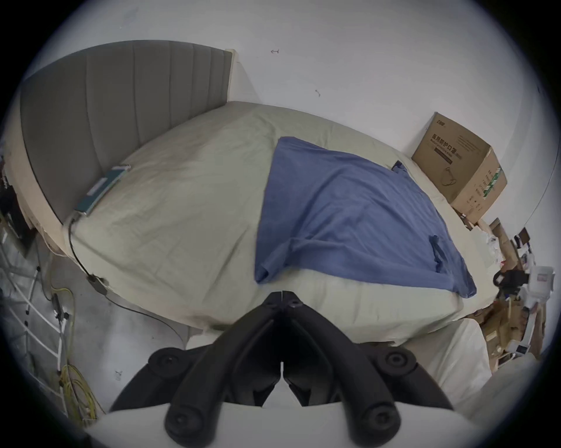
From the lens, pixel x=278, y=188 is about 31.9 centimeters away.
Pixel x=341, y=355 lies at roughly 4.8 centimeters from the camera.
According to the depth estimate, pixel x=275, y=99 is 90.5 centimeters from the camera.
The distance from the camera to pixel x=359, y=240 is 27.4 centimeters.
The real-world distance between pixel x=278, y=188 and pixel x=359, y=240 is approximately 18.1 centimeters.
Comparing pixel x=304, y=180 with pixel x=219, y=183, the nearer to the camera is pixel x=219, y=183.
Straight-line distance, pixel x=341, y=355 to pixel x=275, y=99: 123.3 centimeters.
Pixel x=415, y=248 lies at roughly 30.0 centimeters from the camera.
